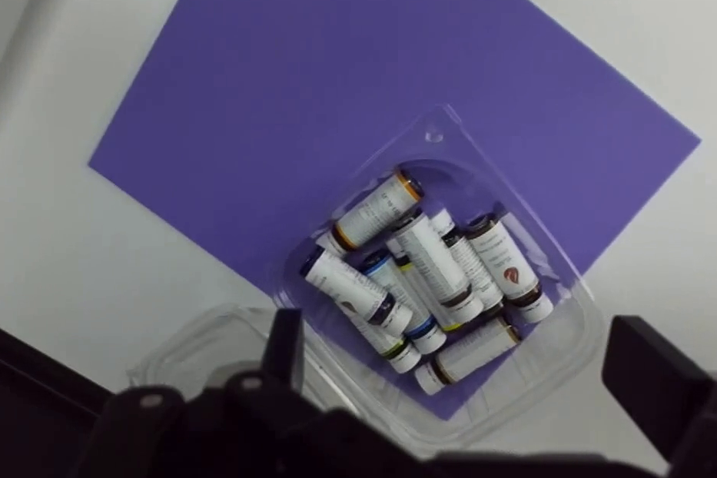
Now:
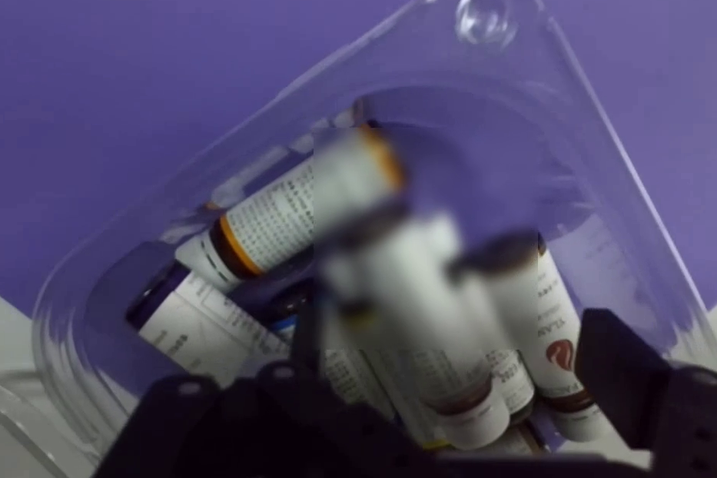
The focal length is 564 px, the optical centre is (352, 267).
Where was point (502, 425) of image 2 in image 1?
[477, 311]
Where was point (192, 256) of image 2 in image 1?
[324, 242]
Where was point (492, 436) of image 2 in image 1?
[471, 317]
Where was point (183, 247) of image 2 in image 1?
[319, 239]
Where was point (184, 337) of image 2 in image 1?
[325, 278]
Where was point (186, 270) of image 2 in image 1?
[322, 249]
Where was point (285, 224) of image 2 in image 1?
[366, 223]
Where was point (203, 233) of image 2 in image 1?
[328, 231]
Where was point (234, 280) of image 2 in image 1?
[344, 252]
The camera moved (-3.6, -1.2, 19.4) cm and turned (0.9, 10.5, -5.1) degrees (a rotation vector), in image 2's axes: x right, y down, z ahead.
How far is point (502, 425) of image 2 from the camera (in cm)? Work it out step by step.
Same point in image 1: (477, 311)
Lens distortion: small
With the camera's turn undone = (477, 311) rotated by (-0.9, -10.5, 5.1) degrees = (367, 325)
Shift in x = 367 − 502 = -135 px
Pixels from centre = 367 − 352 = 15 px
Depth = (focal length × move right − pixels from centre × move ahead) / shift = (564 × (-3.6) − 15 × 19.4) / (-135) = (-2030.4 − 291) / (-135) = -2321.4 / (-135) = 17.2 cm
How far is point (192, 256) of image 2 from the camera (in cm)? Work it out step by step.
Same point in image 1: (324, 242)
Lens distortion: small
With the camera's turn undone = (324, 242) rotated by (-0.9, -10.5, 5.1) degrees = (220, 243)
Shift in x = 220 − 192 = 28 px
Pixels from centre = 220 − 352 = -132 px
Depth = (focal length × move right − pixels from centre × move ahead) / shift = (564 × (-3.6) − (-132) × 19.4) / 28 = (-2030.4 − (-2560.8)) / 28 = 530.4 / 28 = 18.9 cm
